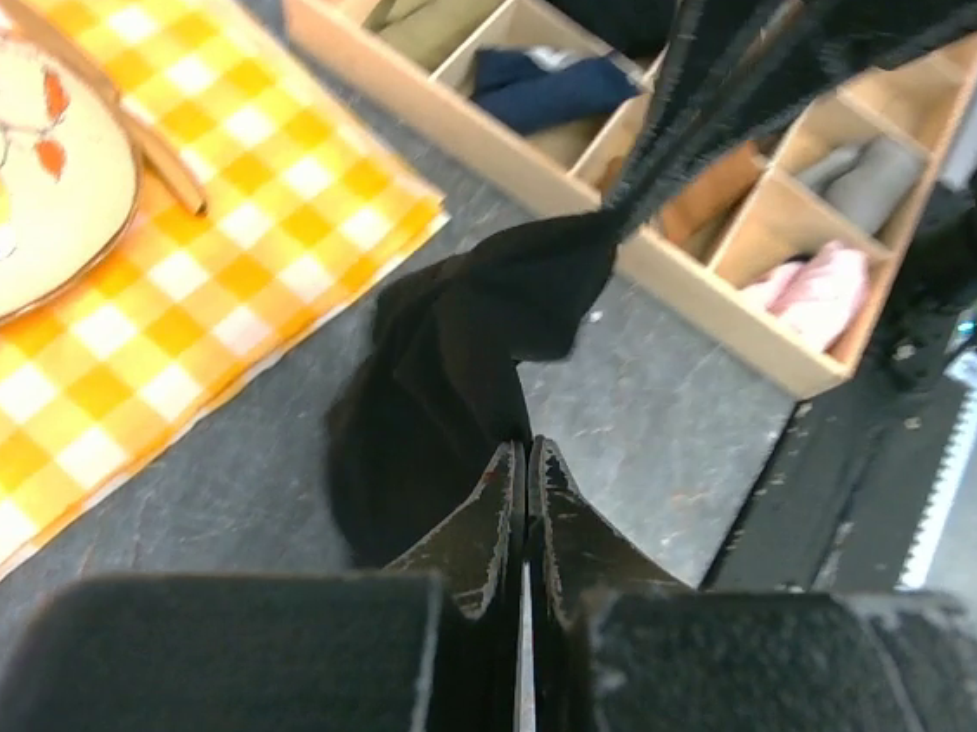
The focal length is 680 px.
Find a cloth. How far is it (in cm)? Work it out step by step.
Location: (534, 89)
Edges: (475, 92), (636, 87)
Size in the image = sqrt((636 - 475)^2 + (92 - 87)^2) = 161 px
Physical size: about 11.1 cm
Depth = focal length * physical size / size in the image = 680 * 11.1 / 161 = 46.9 cm
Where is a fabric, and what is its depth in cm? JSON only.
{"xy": [92, 383], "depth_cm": 36.2}
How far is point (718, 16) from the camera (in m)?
0.136
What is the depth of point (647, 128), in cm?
16.3
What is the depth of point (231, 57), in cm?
45.0
